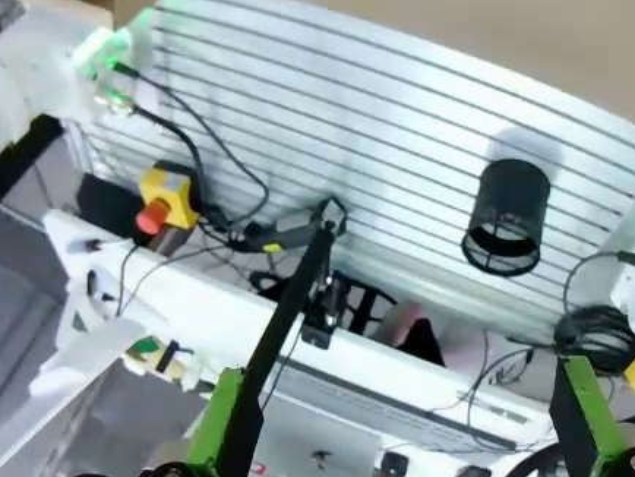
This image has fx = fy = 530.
Which of these two is further from the camera: the point at (95, 407), the point at (591, 438)? The point at (95, 407)
Which of these two is further from the camera: the point at (569, 101), the point at (340, 357)? The point at (340, 357)
Which of these two is further from the camera: the point at (518, 215), the point at (473, 16)? The point at (518, 215)
Can you estimate how far the point at (230, 262) is from the point at (569, 101)? A rough figure will do. 0.58 meters
Calculate the distance from the point at (340, 357) to the point at (95, 407). A rough figure will do. 2.21 meters
Give the depth of the point at (230, 262) relative to the camera. A rough figure will do. 0.86 meters
distance the point at (518, 215) and the point at (473, 16)
A rough figure will do. 0.26 meters
